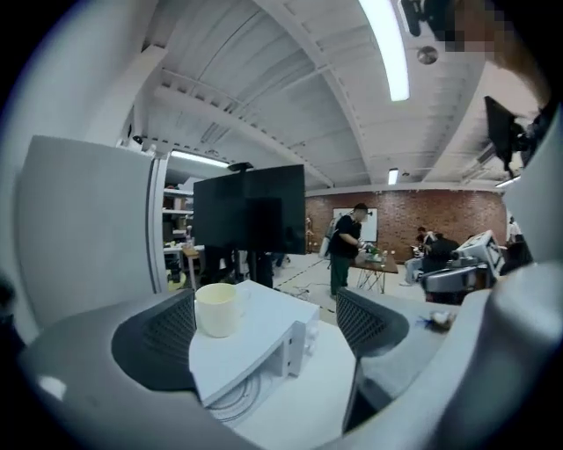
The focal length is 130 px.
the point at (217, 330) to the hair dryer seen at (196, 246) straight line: not visible
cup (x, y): (218, 308)
